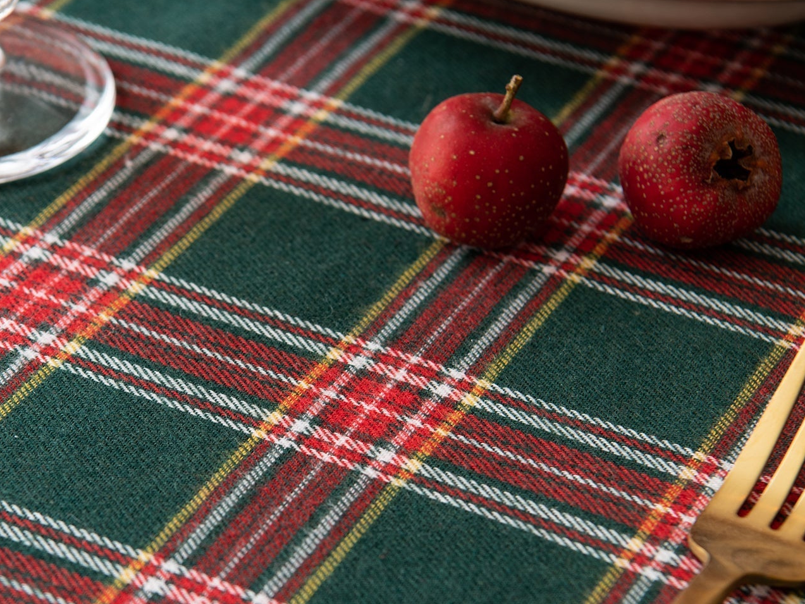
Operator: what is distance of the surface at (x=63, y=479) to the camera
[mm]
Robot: 274
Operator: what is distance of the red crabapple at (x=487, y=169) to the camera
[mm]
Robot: 301
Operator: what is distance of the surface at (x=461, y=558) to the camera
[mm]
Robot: 266
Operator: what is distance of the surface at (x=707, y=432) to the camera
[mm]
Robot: 285
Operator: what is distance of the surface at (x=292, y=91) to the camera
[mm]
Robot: 344
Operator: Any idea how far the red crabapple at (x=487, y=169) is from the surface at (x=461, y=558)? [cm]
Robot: 6.8
